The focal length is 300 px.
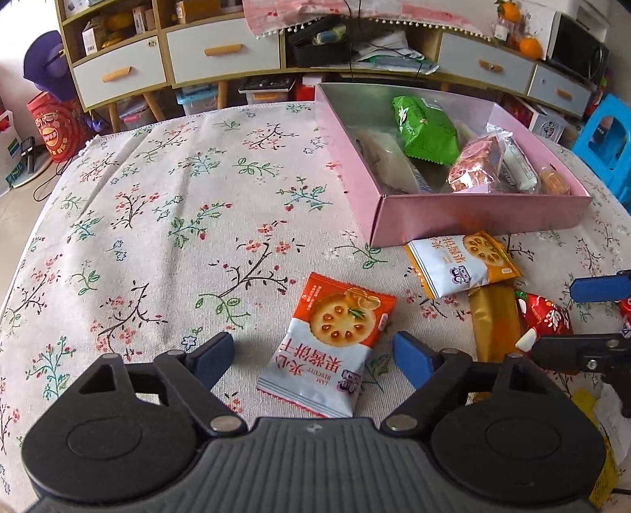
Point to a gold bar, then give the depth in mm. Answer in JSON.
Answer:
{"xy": [494, 319], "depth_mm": 152}

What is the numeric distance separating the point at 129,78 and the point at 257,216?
100.0 cm

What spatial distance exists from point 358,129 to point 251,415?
29.0 centimetres

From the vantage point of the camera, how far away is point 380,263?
192mm

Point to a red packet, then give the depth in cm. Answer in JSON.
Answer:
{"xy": [542, 315], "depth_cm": 14.1}

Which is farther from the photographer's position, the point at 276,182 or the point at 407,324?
the point at 276,182

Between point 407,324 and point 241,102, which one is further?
point 241,102

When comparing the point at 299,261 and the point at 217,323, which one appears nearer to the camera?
the point at 217,323

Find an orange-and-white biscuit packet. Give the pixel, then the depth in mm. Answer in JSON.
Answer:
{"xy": [332, 343], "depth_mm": 146}

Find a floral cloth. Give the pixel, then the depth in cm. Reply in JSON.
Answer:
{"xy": [175, 219], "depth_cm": 21.1}

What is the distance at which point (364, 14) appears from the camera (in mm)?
714

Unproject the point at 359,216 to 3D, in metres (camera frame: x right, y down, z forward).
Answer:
(0.031, -0.028, 0.208)

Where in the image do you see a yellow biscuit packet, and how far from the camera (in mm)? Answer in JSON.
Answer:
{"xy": [464, 265], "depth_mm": 171}

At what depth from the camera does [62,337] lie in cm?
14.6

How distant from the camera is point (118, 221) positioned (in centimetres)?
21.5

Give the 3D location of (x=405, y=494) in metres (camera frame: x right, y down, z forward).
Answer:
(0.016, 0.041, 0.038)

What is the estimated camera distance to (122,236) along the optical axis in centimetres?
20.4

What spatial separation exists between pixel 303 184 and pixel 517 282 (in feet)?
0.615

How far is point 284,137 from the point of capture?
0.950 feet

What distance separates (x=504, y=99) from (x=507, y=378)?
5.424ft

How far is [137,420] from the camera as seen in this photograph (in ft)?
0.171

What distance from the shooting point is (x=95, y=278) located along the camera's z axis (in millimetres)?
177

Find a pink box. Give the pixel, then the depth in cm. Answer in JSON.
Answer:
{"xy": [476, 219], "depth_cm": 19.3}
